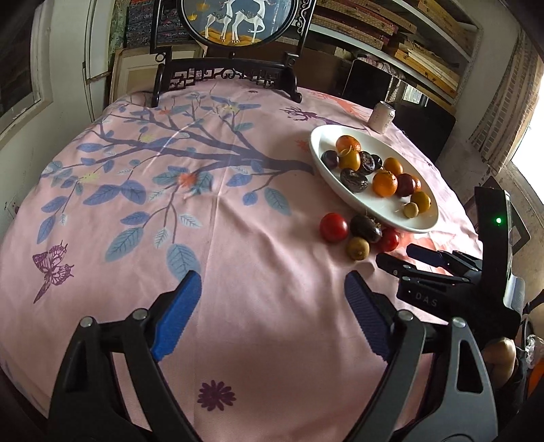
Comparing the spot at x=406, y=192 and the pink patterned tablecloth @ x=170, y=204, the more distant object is the spot at x=406, y=192.
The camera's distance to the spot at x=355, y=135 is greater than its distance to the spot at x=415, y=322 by 31.5 centimetres.
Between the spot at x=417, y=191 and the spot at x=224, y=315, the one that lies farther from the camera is the spot at x=417, y=191.
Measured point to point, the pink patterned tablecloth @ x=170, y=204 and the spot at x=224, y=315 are 12.8 centimetres apart.
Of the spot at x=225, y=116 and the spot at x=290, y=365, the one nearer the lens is the spot at x=290, y=365.
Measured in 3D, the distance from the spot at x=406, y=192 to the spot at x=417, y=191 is 4.7 centimetres.
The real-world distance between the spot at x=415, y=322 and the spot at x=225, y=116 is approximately 40.6 centimetres.
